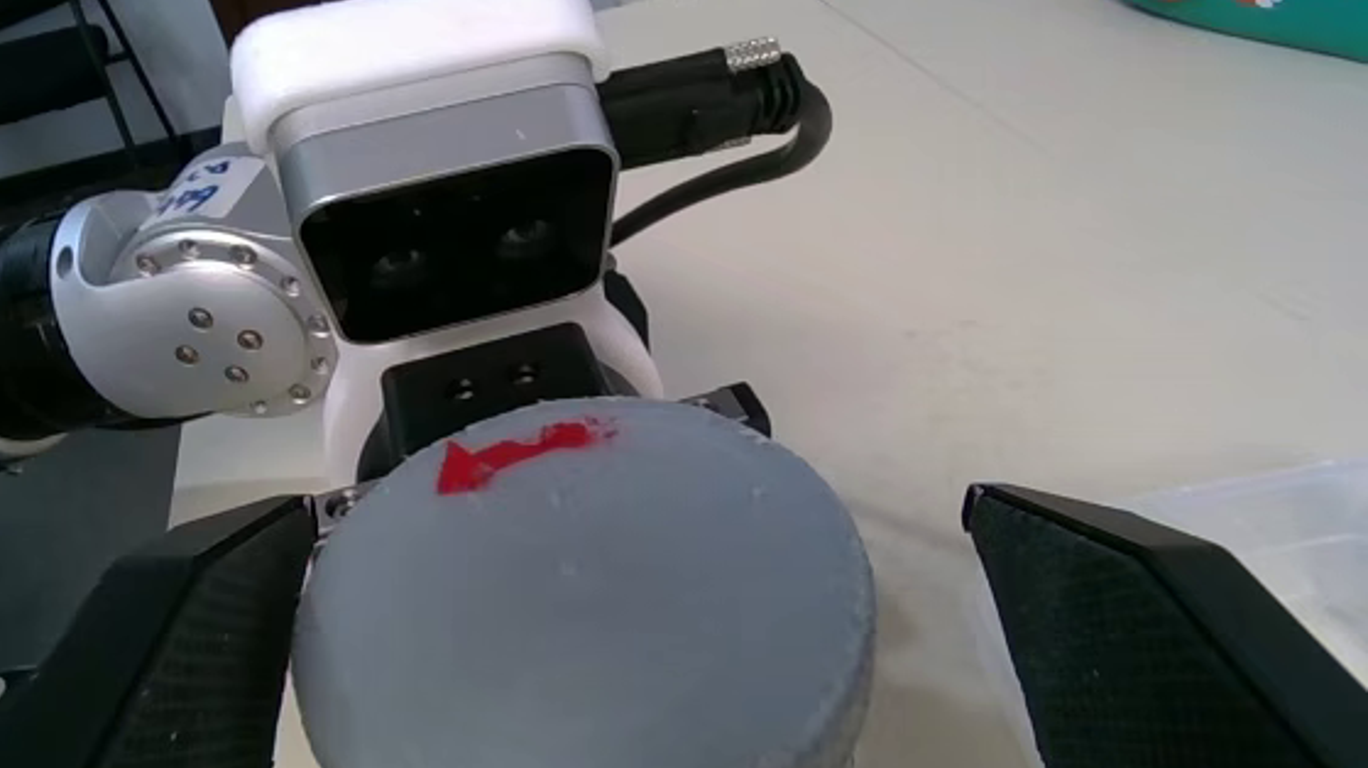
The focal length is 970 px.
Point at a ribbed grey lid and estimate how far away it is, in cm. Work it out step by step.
Pixel: (581, 671)
Opposite edges: (297, 655), (869, 655)
Apparent size = 869 - 297 = 572 px
True size ≈ 4.6 cm
Distance = focal length · true size / apparent size = 970 · 4.6 / 572 = 7.8 cm
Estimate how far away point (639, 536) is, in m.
0.082
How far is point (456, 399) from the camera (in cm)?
14.5
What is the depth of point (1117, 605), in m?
0.075
